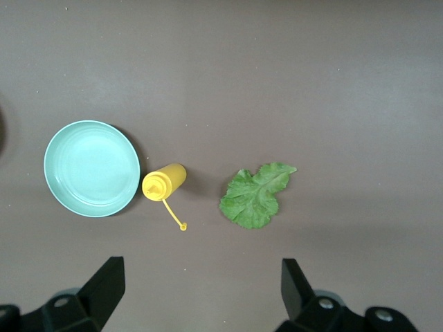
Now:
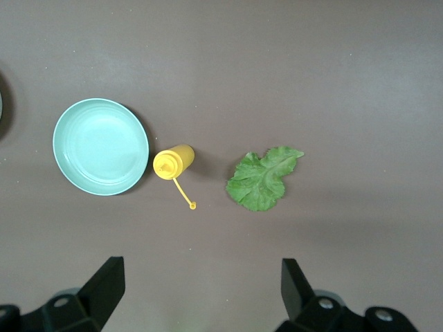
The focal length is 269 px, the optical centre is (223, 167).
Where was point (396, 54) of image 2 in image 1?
[384, 68]
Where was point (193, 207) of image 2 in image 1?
[183, 228]
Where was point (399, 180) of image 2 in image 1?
[395, 193]
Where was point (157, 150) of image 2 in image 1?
[148, 170]
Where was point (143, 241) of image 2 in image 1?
[137, 262]
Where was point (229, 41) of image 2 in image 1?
[217, 60]
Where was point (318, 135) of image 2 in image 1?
[310, 150]
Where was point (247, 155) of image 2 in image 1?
[239, 173]
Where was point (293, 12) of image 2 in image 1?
[279, 30]
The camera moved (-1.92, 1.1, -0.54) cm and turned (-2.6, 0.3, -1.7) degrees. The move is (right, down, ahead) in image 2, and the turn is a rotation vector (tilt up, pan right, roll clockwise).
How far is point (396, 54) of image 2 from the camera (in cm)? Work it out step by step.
In image 1: (384, 68)
Lens distortion: small
Corrected for the turn = (384, 68) rotated by (2.6, -0.3, 1.7) degrees = (388, 59)
Disparity in x = 388 - 396 = -8 px, too small to triangulate
Estimated depth ~ 50.9 cm
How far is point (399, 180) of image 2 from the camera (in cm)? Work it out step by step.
In image 1: (395, 193)
Lens distortion: small
Corrected for the turn = (395, 193) rotated by (2.6, -0.3, 1.7) degrees = (392, 186)
Disparity in x = 392 - 399 = -7 px, too small to triangulate
Estimated depth ~ 55.2 cm
